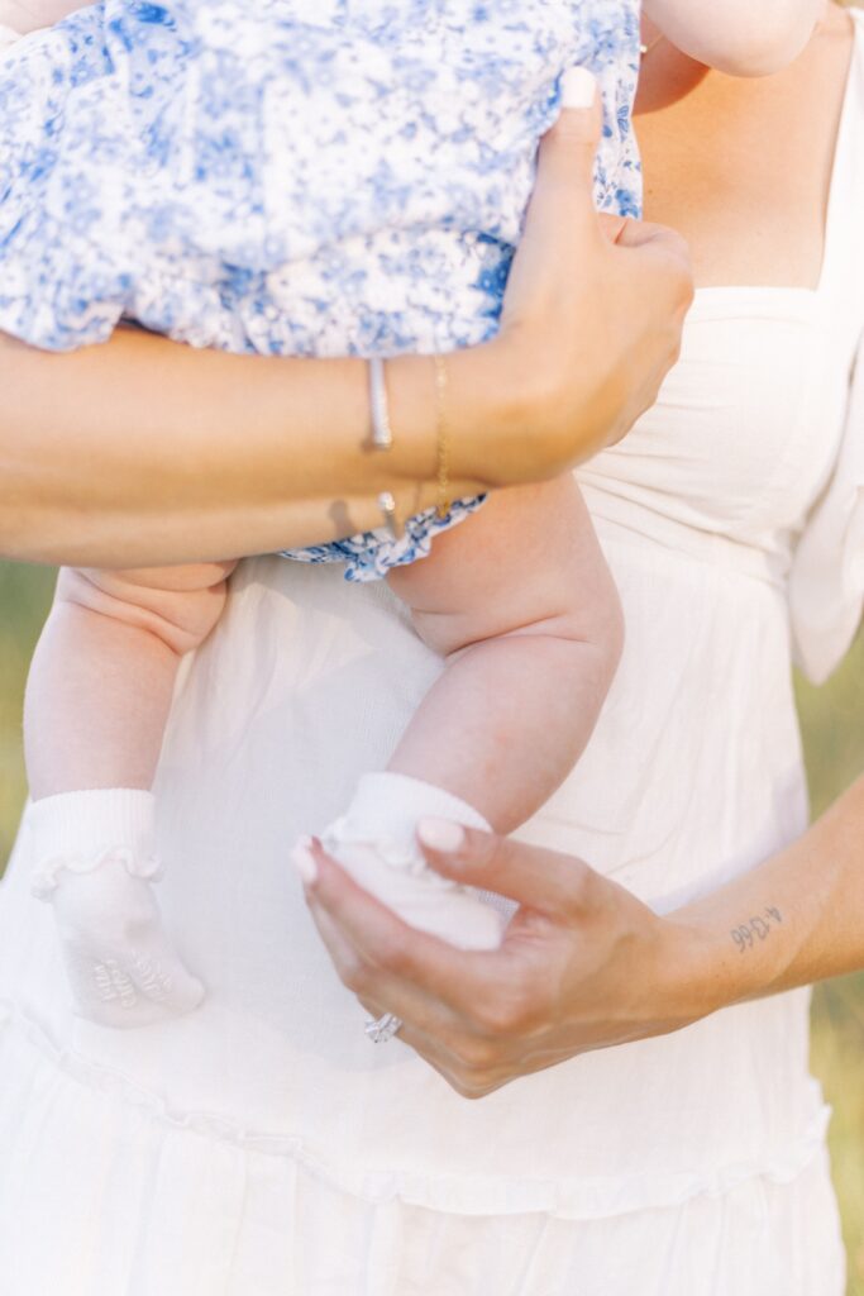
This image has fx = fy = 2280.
Tell me the actual length of the silver beaded bracelet at column 382, row 438. Answer in mm. A rough figure will do. Just the number.
63

Give me the depth of the thin gold chain bracelet at column 442, row 436. Answer in mm. A rough figure will do. Just the number.
794

Estimate how far from the lens the white baby sock at column 108, row 905 is. Answer in mm. A rough figure will do. Just the number.
873

Quick check: how far is the white baby sock at column 108, row 905 from the thin gold chain bracelet at column 442, row 436 (mm)? A rough figure will do. Just the number.
229

